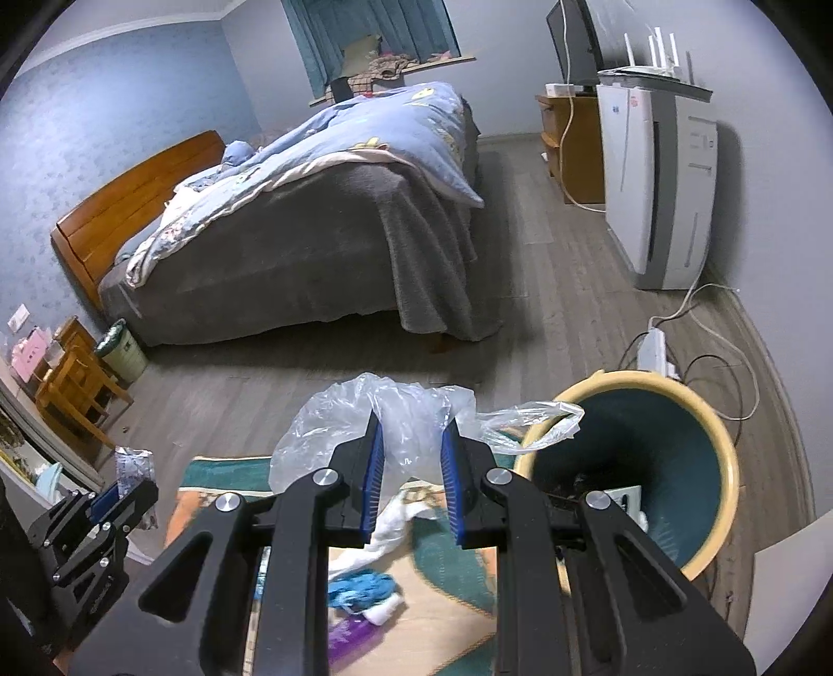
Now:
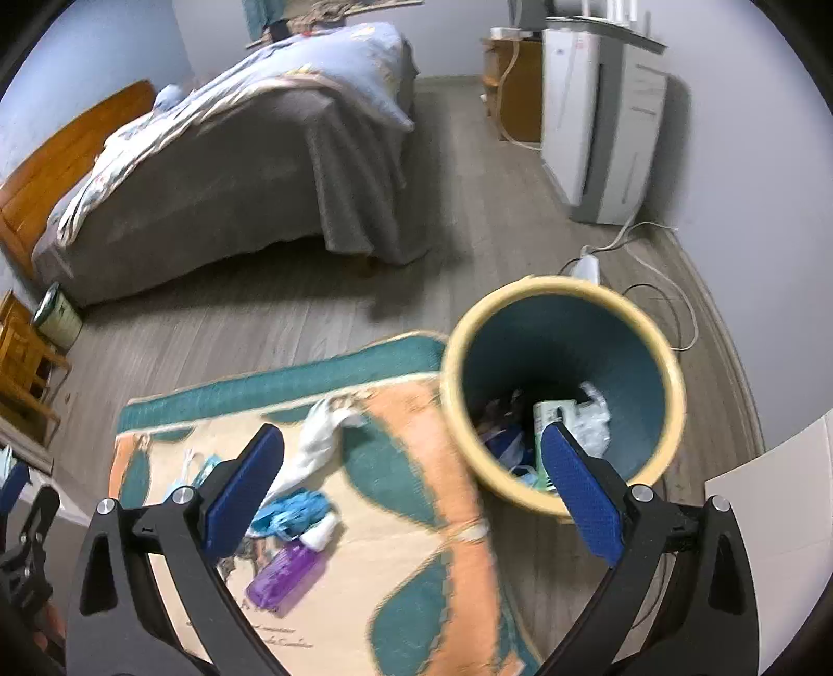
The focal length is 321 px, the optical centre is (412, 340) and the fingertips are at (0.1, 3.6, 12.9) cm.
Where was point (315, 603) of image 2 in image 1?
[367, 667]
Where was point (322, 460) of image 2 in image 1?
[392, 546]
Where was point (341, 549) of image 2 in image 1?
[400, 625]
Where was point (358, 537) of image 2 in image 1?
[418, 616]
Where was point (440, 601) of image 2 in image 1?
[487, 673]
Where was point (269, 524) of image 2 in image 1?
[335, 598]
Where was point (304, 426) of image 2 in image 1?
[379, 514]
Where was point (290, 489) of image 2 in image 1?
[358, 569]
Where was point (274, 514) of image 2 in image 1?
[340, 591]
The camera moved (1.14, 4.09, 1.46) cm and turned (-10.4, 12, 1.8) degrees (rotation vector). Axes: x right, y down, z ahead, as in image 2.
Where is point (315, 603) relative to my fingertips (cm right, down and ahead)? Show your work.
Same point in image 1: (367, 667)
Lens distortion: too large to triangulate
Depth ≈ 21.0 cm
Right of the camera ≈ -8.8 cm
Down from the camera ≈ 24.2 cm
Offset = (right, down, depth) − fingertips = (-8.8, 24.2, 21.0) − (0.1, 3.6, 12.9) = (-8.9, 20.6, 8.1) cm
Between the fingers? no
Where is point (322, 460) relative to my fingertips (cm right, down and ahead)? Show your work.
Same point in image 1: (392, 546)
Lens distortion: too large to triangulate
Depth ≈ 27.7 cm
Right of the camera ≈ -8.3 cm
Down from the camera ≈ 11.3 cm
Offset = (right, down, depth) − fingertips = (-8.3, 11.3, 27.7) − (0.1, 3.6, 12.9) = (-8.4, 7.7, 14.8) cm
Between the fingers? no
